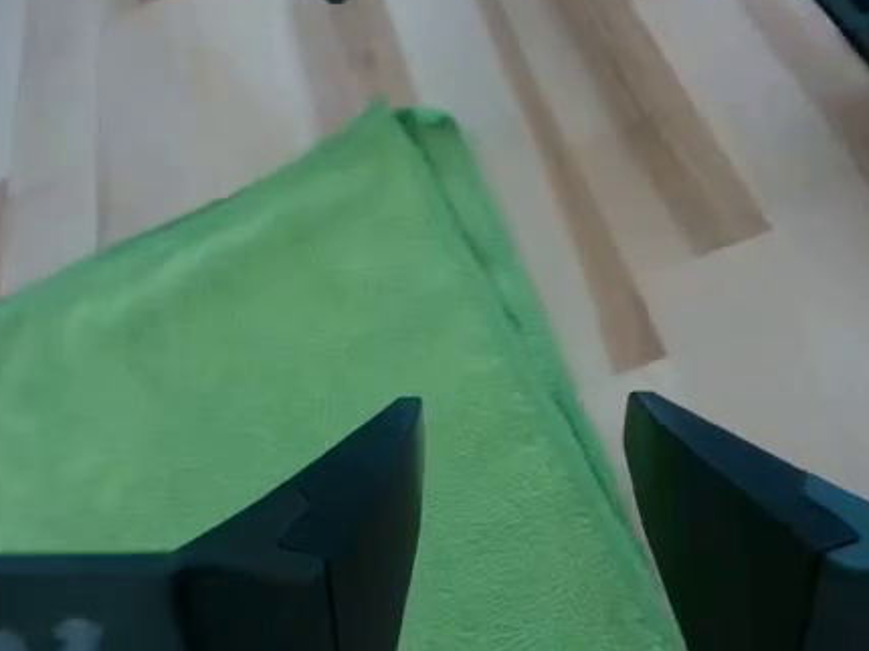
Question: Does aligning the hand with the green cloth seen at (79, 423) involve moving right? True or false?
Answer: false

Question: Does the TCP fall short of the green cloth seen at (79, 423) after 2 in along its heading? True or false?
Answer: true

